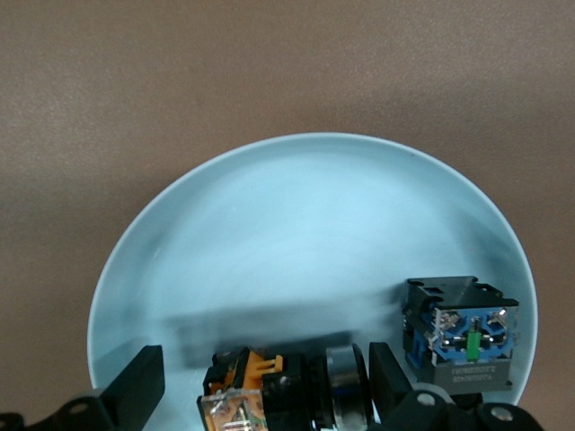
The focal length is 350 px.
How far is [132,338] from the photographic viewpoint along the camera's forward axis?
0.485ft

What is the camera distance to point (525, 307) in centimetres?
14.6

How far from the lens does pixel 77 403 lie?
0.340 feet

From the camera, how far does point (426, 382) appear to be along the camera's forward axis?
5.53 inches

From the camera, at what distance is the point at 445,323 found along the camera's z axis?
0.130m

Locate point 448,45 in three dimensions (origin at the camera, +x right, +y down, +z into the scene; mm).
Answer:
(62, -68, 136)

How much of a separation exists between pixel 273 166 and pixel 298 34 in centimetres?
5.1

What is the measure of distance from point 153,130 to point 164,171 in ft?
0.054

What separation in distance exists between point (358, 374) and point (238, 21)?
142 mm

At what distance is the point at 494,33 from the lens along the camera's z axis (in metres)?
0.136

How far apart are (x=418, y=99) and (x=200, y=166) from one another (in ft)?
0.295

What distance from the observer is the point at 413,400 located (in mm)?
103

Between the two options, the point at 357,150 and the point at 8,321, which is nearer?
the point at 357,150

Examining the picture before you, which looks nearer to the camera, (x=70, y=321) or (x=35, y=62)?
(x=35, y=62)

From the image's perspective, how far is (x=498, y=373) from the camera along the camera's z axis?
0.136m

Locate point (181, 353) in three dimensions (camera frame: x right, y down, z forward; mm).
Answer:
(-50, 61, 157)

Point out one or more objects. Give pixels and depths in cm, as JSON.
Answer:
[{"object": "blue-bodied switch", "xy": [463, 336], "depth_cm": 13.2}, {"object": "orange switch", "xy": [260, 396], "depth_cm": 13.2}, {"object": "light blue plate", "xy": [297, 233], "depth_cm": 14.8}]
